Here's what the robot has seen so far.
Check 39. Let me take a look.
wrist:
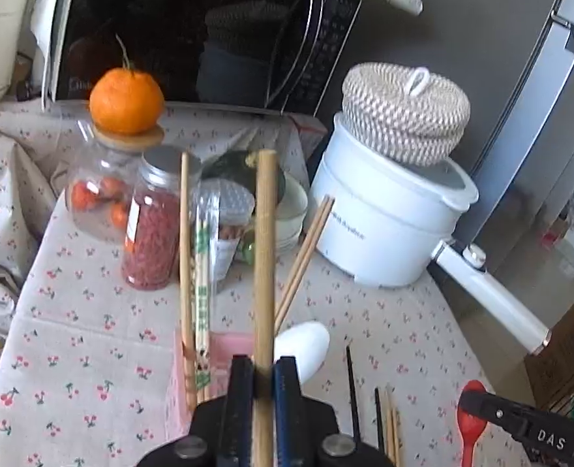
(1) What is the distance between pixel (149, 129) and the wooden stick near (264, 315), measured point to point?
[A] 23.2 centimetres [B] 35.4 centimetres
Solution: [B]
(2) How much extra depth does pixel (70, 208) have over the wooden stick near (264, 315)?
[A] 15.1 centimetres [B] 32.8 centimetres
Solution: [B]
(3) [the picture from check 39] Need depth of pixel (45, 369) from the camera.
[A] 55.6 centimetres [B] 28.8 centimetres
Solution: [B]
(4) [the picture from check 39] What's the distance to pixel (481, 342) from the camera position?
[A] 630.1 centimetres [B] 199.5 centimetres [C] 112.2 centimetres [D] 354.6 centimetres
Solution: [C]
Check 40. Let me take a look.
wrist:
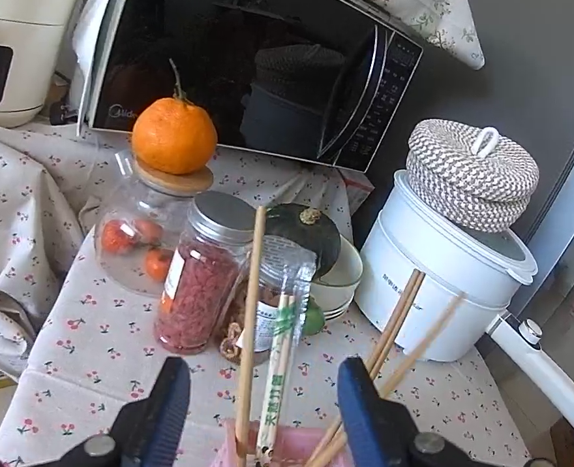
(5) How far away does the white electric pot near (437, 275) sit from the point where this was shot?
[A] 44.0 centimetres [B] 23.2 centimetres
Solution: [A]
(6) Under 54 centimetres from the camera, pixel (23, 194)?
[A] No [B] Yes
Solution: [B]
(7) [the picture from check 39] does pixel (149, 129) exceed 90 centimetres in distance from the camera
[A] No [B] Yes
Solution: [A]
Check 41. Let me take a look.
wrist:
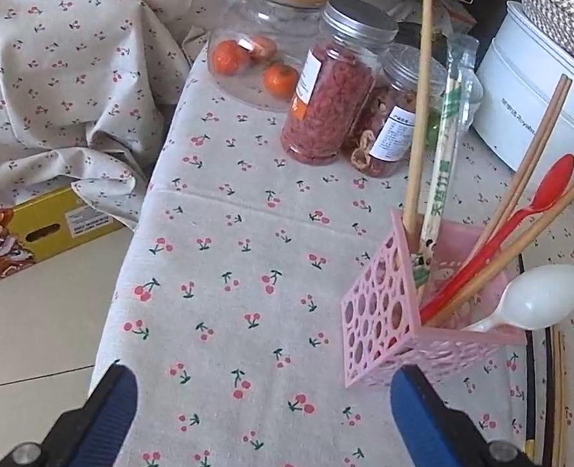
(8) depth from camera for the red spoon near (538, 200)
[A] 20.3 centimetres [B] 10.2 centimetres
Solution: [A]
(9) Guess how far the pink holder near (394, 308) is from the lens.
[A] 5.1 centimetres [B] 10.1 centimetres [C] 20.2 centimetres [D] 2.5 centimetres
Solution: [C]
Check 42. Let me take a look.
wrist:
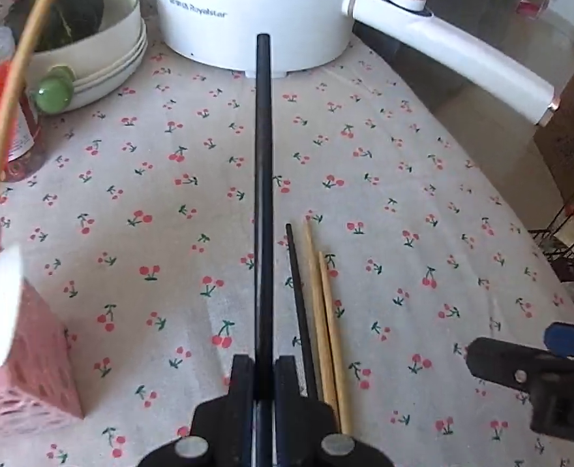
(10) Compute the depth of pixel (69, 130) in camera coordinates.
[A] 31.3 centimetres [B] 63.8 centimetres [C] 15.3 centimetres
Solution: [A]
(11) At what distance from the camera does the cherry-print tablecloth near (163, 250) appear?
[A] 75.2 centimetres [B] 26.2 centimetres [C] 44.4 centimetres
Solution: [B]
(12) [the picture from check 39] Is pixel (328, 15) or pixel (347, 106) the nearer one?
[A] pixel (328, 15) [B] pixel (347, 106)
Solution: [B]
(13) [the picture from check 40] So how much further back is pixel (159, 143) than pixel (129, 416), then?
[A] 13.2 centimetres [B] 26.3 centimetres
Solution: [B]
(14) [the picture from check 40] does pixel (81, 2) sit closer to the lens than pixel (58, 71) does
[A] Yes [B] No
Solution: [A]
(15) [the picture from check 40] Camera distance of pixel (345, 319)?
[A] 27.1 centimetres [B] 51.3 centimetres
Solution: [B]
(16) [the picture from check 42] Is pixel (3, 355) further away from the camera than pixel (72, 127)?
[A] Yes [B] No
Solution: [B]
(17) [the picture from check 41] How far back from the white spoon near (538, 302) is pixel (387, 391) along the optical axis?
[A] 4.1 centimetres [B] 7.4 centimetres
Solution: [B]
